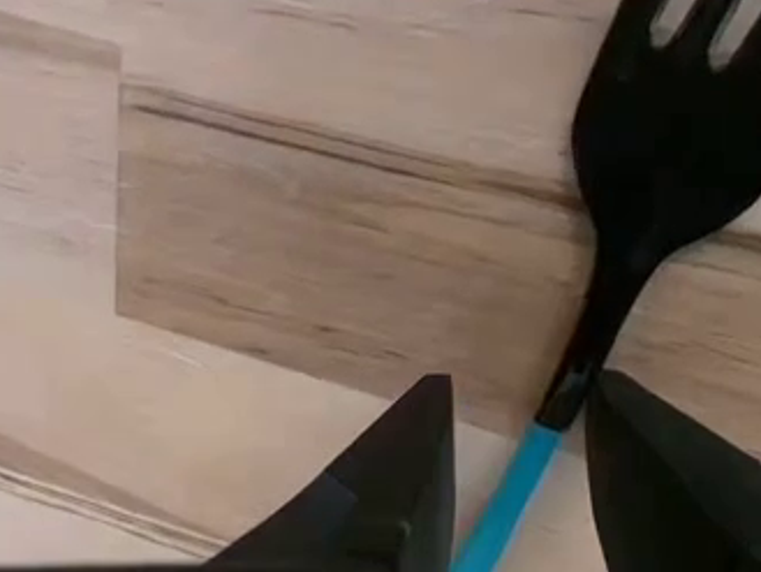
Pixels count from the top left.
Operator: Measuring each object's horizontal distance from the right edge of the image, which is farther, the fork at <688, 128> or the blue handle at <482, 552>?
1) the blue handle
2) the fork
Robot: 1
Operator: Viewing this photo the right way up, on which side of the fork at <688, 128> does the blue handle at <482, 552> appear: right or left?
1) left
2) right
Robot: 1
